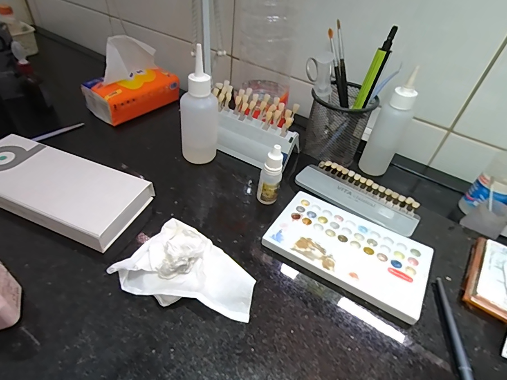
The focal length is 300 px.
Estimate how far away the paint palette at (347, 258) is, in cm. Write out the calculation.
Opposite edges: (280, 213), (425, 291)
Actual size ≈ 17.4 cm
Apparent size = √((425 − 280)² + (291 − 213)²) = 165 px
Distance = focal length × actual size ÷ apparent size = 300 × 17.4 ÷ 165 = 31.6 cm
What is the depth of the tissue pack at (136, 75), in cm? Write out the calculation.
Opposite edges: (105, 56), (179, 97)
Actual size ≈ 16.6 cm
Apparent size = √((179 − 105)² + (97 − 56)²) = 85 px
Distance = focal length × actual size ÷ apparent size = 300 × 16.6 ÷ 85 = 58.6 cm
